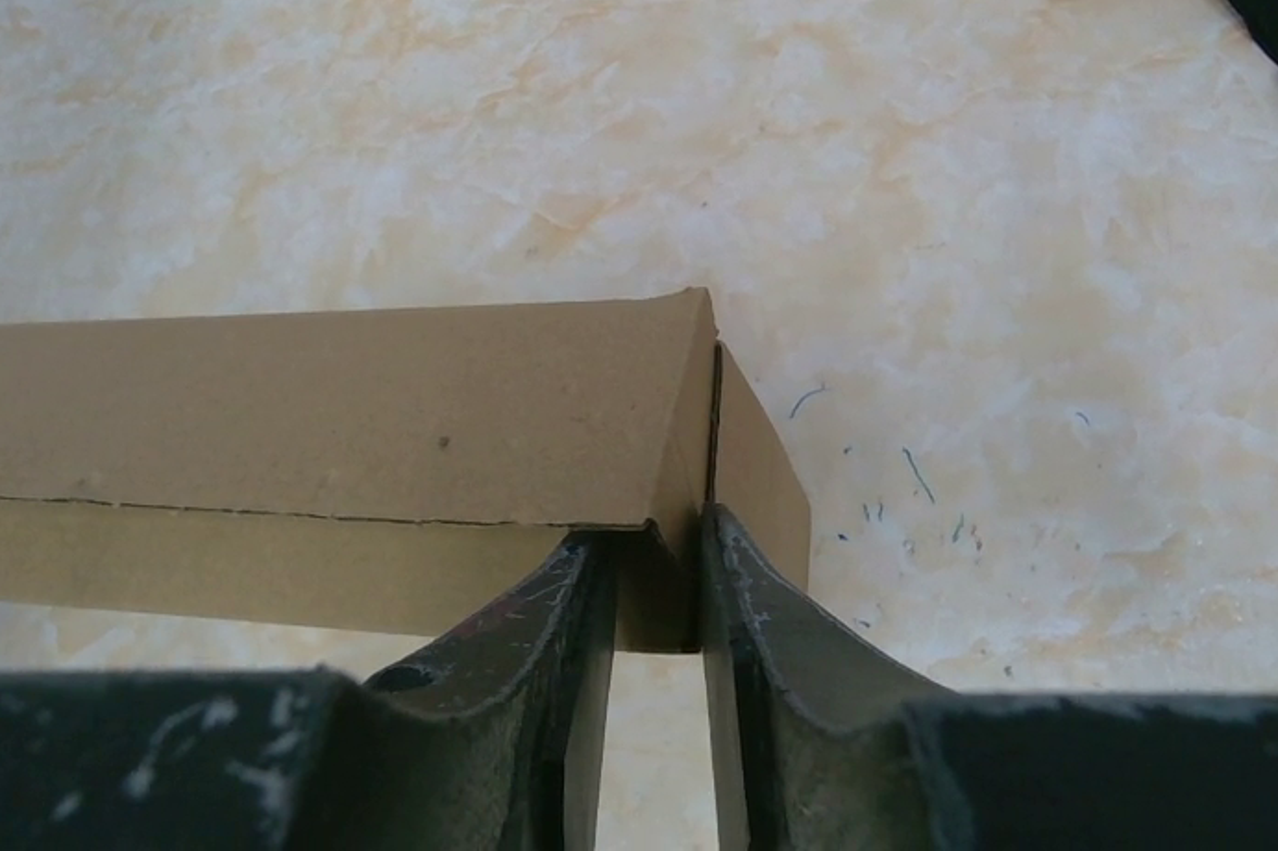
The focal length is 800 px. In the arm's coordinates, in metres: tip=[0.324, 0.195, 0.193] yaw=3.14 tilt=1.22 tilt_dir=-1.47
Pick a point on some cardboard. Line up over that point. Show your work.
Cardboard: pixel (317, 470)
Where the gripper would land: (658, 522)
Gap right in the image ≈ -0.060 m
Gap up in the image ≈ 0.009 m
Image right, in the arm's axes = (cos(yaw), sin(yaw)) = (cos(3.14), sin(3.14)) = (-1.000, 0.002)
Image up, in the arm's axes = (-sin(yaw), cos(yaw)) = (-0.002, -1.000)
Move = gap right · image right + gap up · image up = -0.060 · (-1.000, 0.002) + 0.009 · (-0.002, -1.000) = (0.060, -0.009) m
Target = tip + move = (0.324, 0.195) + (0.060, -0.009) = (0.384, 0.186) m
Length of the move = √(0.060² + (-0.009)²) = 0.061 m
Lined up before the move (within 0.02 m)? 0.061 ≥ 0.02, so no
